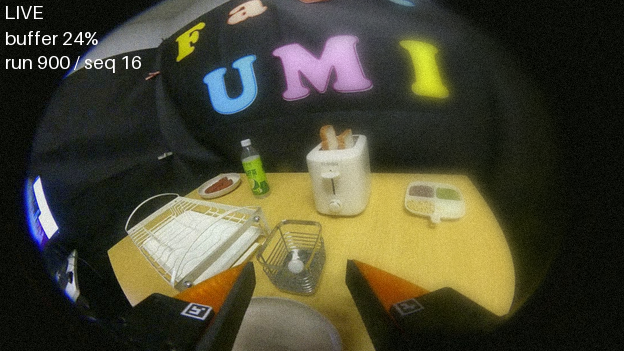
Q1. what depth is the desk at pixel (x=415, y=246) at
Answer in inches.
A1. around 11.0 inches

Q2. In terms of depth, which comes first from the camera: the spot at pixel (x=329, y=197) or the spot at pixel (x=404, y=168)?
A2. the spot at pixel (x=329, y=197)

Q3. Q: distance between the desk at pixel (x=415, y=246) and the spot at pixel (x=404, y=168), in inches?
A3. around 17.6 inches

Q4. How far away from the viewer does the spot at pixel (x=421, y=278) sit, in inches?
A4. around 8.2 inches

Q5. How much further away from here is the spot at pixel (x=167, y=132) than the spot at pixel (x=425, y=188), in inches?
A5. around 17.9 inches

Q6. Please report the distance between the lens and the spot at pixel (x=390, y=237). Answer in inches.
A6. around 12.5 inches

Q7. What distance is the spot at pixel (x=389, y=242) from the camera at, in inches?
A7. around 12.0 inches

